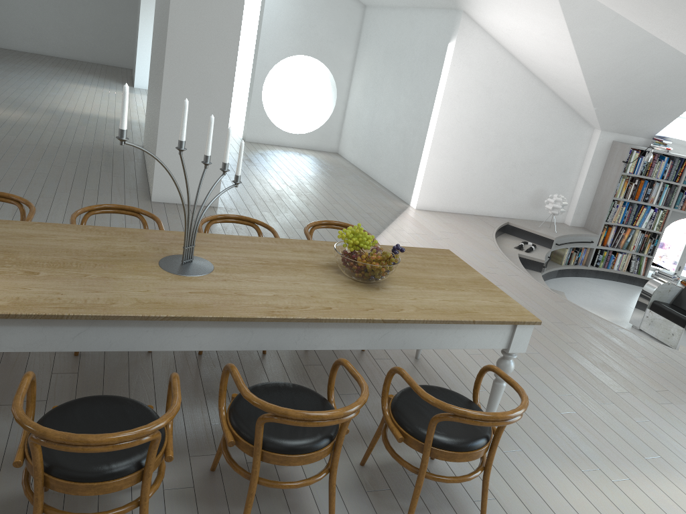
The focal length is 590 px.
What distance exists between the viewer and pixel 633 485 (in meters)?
3.26

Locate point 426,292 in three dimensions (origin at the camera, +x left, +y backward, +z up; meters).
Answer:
(-0.45, -3.20, -0.29)

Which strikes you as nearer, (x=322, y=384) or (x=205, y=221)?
(x=322, y=384)

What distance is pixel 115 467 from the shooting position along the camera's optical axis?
201 centimetres

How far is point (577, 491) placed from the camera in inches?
123

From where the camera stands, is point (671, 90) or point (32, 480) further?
point (671, 90)

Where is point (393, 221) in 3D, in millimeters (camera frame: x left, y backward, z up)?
(-630, -7400, 225)

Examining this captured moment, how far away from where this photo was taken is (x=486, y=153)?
27.0ft

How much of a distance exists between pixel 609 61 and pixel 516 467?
5118 mm

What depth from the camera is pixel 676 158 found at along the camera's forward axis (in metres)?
8.60

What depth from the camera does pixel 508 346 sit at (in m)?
3.16

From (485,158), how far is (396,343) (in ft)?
19.3

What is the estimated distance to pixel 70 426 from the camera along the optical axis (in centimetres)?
214

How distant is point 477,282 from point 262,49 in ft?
25.2

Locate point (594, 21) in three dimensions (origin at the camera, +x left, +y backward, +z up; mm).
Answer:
(-2472, -5836, 2146)

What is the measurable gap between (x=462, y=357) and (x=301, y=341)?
1951 mm

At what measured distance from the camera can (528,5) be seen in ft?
19.7

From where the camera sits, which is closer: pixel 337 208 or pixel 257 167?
pixel 337 208

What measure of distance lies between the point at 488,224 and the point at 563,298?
2.38m

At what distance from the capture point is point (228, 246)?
3.27 meters

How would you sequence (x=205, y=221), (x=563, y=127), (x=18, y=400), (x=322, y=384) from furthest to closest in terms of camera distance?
(x=563, y=127), (x=205, y=221), (x=322, y=384), (x=18, y=400)

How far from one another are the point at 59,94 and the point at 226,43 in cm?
690

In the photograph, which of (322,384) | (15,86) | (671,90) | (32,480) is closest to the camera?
(32,480)
